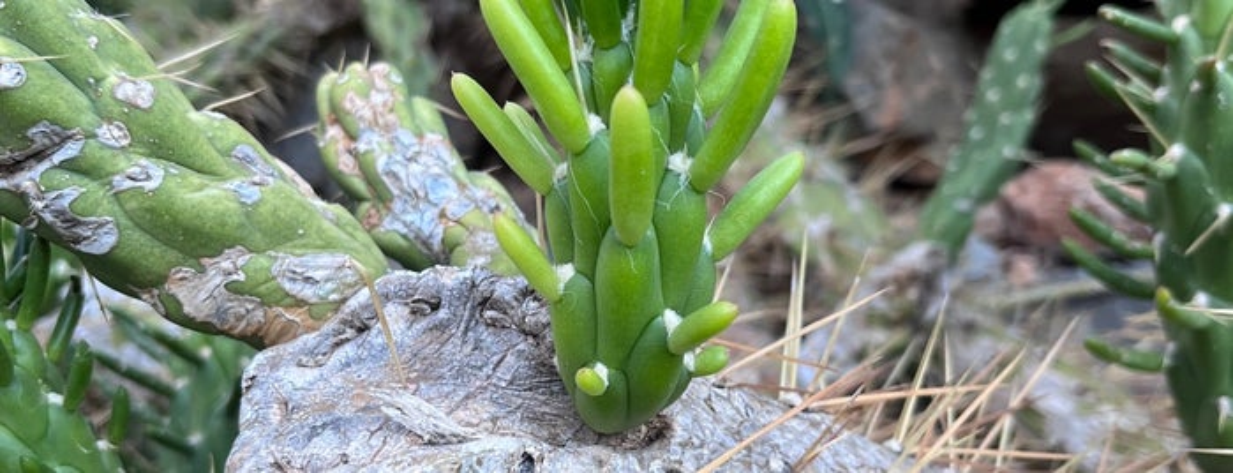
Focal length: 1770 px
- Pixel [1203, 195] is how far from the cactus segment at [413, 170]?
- About 0.207m apart.
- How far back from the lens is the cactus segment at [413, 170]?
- I'd say 0.460m.
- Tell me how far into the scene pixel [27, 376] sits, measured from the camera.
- Depth: 0.398m.
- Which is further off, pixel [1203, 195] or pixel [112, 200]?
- Pixel [1203, 195].
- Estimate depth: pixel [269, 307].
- 0.404m, roughly.
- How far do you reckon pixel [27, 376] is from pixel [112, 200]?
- ~0.048m
